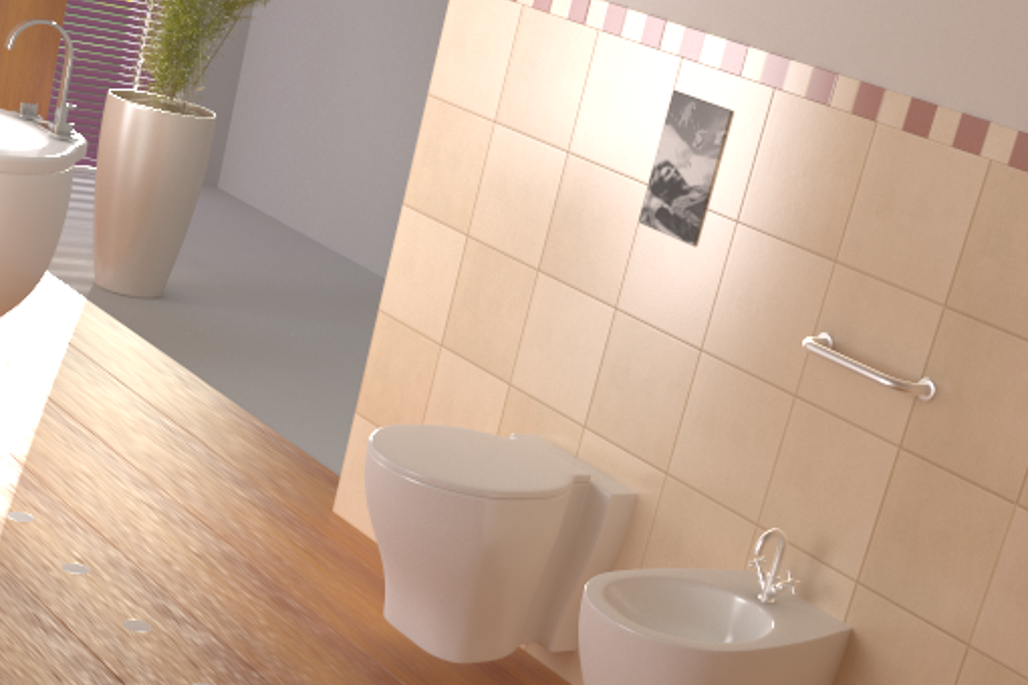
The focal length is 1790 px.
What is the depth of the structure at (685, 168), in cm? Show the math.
Endpoints: (704, 101), (668, 234)
Physical size ≈ 28.0 cm
Size in the image = √((704 − 668)² + (234 − 101)²) = 138 px
Depth = focal length × physical size / size in the image = 1790 × 28.0 / 138 = 363.2 cm
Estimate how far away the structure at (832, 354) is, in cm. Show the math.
Endpoints: (804, 337), (935, 395)
Physical size ≈ 25.9 cm
Size in the image = √((935 − 804)² + (395 − 337)²) = 143 px
Depth = focal length × physical size / size in the image = 1790 × 25.9 / 143 = 324.2 cm
